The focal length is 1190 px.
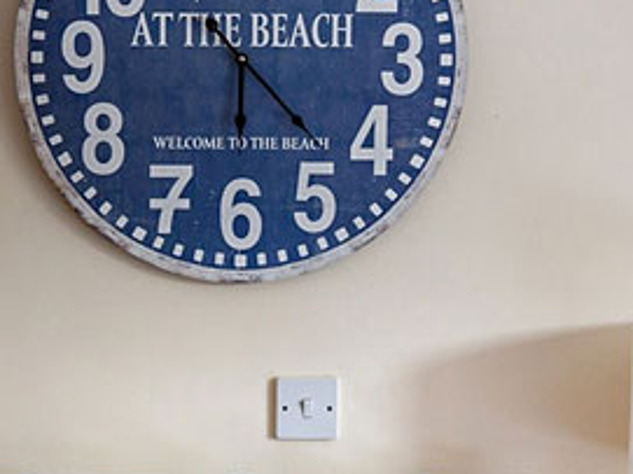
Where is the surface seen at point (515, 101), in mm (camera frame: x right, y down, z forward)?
(299, -205, 1833)

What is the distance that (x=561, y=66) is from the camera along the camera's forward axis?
6.03 feet

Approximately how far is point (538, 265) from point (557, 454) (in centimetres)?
29

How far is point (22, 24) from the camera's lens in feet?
5.71

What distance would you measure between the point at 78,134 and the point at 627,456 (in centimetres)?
98

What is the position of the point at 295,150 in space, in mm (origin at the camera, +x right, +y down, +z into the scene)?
(-32, -129, 1792)

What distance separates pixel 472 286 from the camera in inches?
72.4

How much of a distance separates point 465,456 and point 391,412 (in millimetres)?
136

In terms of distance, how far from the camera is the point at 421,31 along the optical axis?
5.90 feet

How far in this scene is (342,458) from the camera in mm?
1823

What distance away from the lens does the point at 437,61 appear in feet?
5.90

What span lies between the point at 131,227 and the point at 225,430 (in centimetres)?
34

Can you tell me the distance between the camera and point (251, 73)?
179cm

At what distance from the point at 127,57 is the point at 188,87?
101 millimetres

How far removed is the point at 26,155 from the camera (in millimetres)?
1771

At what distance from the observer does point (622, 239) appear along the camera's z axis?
6.09ft

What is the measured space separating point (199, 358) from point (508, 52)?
658mm

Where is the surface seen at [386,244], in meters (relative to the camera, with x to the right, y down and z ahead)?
(0.11, 0.01, 1.82)
